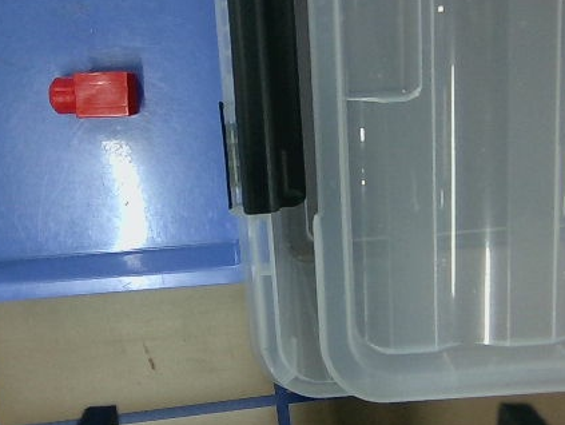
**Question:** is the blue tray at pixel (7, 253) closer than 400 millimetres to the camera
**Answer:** No

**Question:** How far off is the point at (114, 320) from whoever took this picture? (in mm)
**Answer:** The camera sees the point at (114, 320) at a depth of 489 millimetres.

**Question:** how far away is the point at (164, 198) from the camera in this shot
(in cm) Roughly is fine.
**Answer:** Seen from the camera, the point at (164, 198) lies at a depth of 47 centimetres.

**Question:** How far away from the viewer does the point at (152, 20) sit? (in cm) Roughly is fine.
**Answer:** The point at (152, 20) appears at a camera distance of 44 centimetres.

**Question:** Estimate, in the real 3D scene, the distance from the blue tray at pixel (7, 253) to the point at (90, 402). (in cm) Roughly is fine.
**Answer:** Measured point to point, the blue tray at pixel (7, 253) and the point at (90, 402) are 14 centimetres apart.

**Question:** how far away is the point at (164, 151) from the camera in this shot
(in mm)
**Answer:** The range from the camera to the point at (164, 151) is 461 millimetres.

